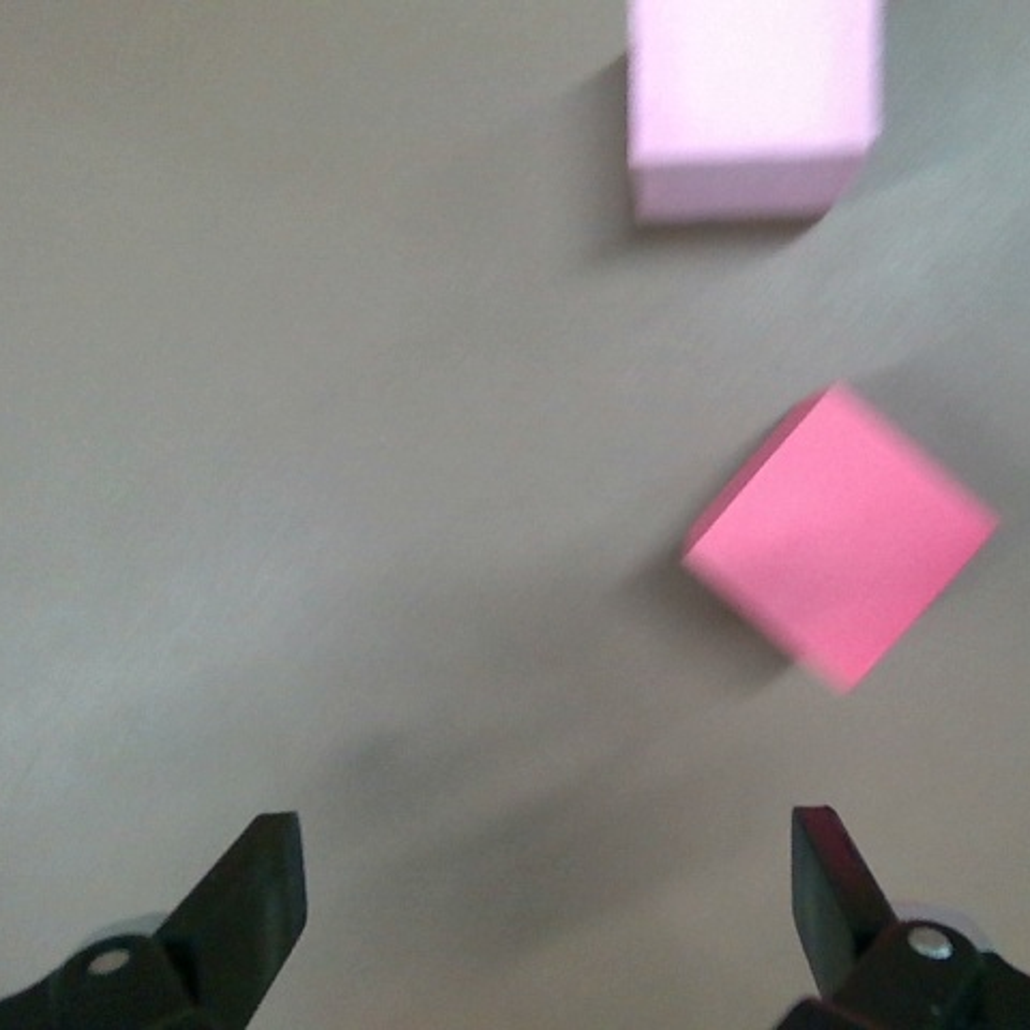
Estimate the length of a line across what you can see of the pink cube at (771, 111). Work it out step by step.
Actual span: about 6.5 cm
Edges: (629, 111), (878, 111)
Span in pixels = 878 - 629 = 249 px
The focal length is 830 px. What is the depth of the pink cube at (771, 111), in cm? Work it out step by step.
Distance = focal length * actual span / span in pixels = 830 * 6.5 / 249 = 21.7 cm
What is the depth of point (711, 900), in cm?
29.8
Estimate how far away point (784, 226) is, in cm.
27.5
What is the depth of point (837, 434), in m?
0.225
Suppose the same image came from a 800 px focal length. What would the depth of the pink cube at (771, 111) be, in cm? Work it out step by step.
Distance = focal length * actual span / span in pixels = 800 * 6.5 / 249 = 20.9 cm
